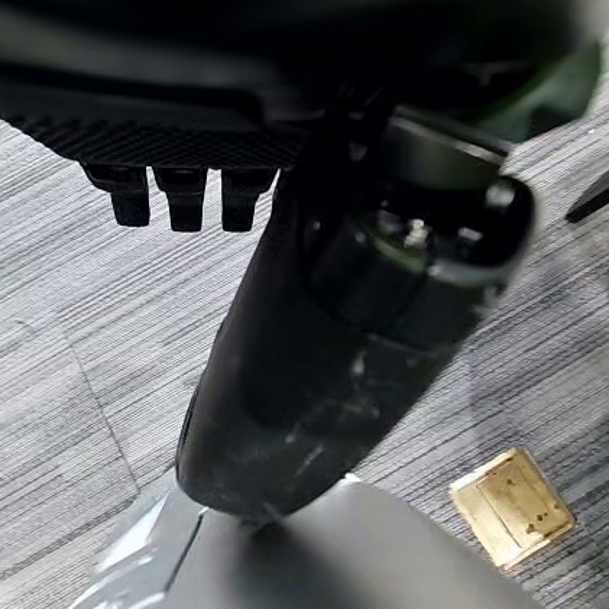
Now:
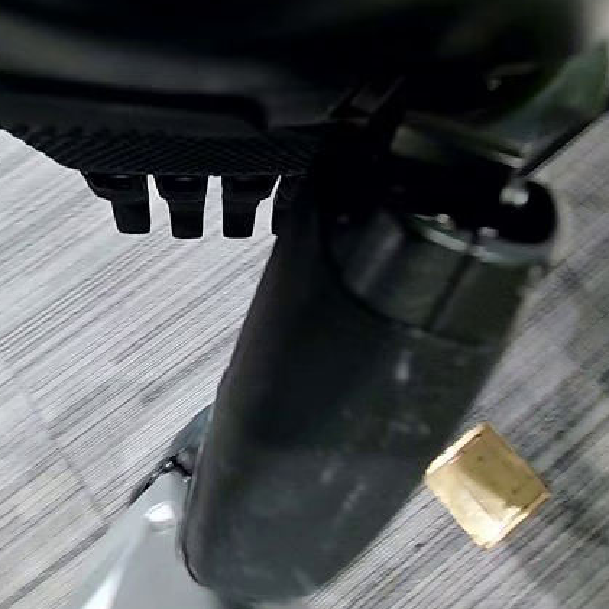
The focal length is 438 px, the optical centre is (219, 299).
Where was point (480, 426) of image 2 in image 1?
[514, 450]
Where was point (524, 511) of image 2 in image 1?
[546, 538]
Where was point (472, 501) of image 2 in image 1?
[495, 522]
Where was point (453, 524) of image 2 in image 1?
[473, 541]
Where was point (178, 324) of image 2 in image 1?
hidden
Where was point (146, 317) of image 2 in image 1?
[197, 306]
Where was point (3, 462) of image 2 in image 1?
[53, 423]
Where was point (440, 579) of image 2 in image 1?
hidden
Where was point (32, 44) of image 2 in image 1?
on the gripper
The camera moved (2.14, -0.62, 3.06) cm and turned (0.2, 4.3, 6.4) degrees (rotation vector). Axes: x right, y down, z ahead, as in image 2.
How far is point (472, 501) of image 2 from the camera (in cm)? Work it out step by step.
Match in image 1: (495, 522)
Lens distortion: small
Corrected for the turn = (495, 522) rotated by (-0.2, -4.3, -6.4) degrees = (473, 485)
Disparity in y = 485 - 501 = -16 px
Pixels from centre = 485 - 299 = 186 px
Depth = (focal length · move down - pixels from centre · move ahead) / disparity = (438 · (-0.62) - 186 · 3.06) / (-16) = (-271.56 - 569.16) / (-16) = -840.72 / (-16) = 52.5 cm
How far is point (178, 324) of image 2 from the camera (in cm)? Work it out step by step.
Match in image 1: hidden, so can't triangulate
Depth by eye ≈ 58.7 cm
